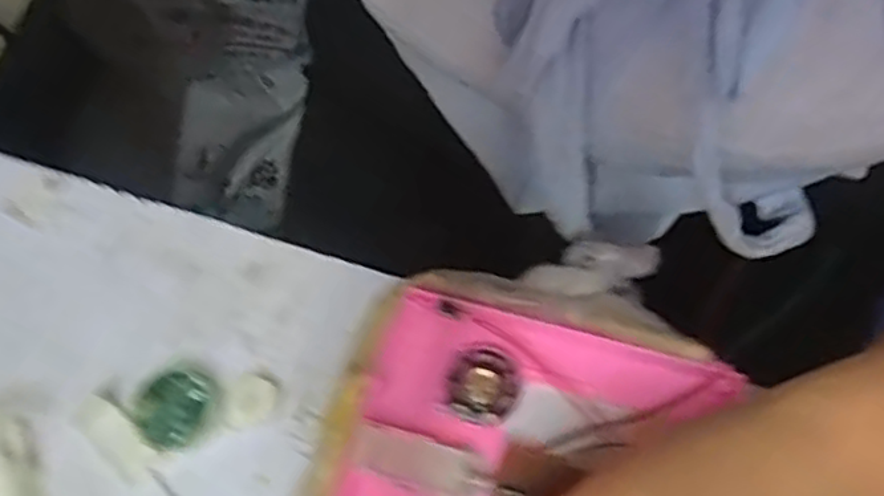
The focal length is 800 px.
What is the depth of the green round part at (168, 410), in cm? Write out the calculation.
Opposite edges: (135, 404), (212, 404)
Actual span ≈ 3.2 cm
Span in the image = 212 − 135 = 77 px
Depth = focal length × actual span ÷ span in the image = 800 × 3.2 ÷ 77 = 33.2 cm
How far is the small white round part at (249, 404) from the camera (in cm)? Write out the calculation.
Opposite edges: (246, 373), (246, 426)
Actual span ≈ 2.2 cm
Span in the image = 426 − 373 = 53 px
Depth = focal length × actual span ÷ span in the image = 800 × 2.2 ÷ 53 = 33.2 cm
